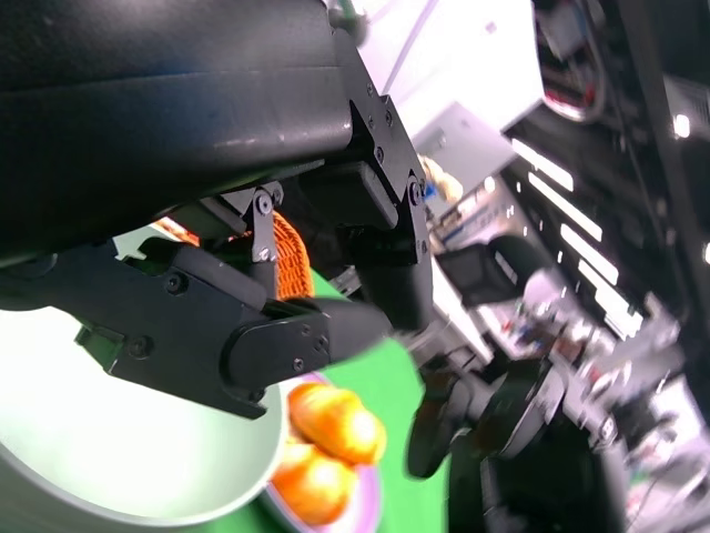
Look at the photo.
How far into the scene is the spot at pixel column 686, row 458, counting from the camera, in m?
=> 3.21 m
Can you tell how far the spot at pixel column 631, row 421 is from the camera, in m?
=> 2.97 m
Where along the depth axis is the spot at pixel column 561, row 32, counting from the camera, in m?
=> 3.86 m
Check: the spot at pixel column 473, row 290 nearer than 0.9 m to camera? Answer yes or no.
=> no
Work out how much farther the spot at pixel column 629, row 179 lies from the camera than the spot at pixel column 495, row 281 does. Answer in m.
=> 2.31 m
Estimate the true distance between the spot at pixel column 495, row 281 and the spot at pixel column 686, row 458. Answer in m.
=> 2.50 m
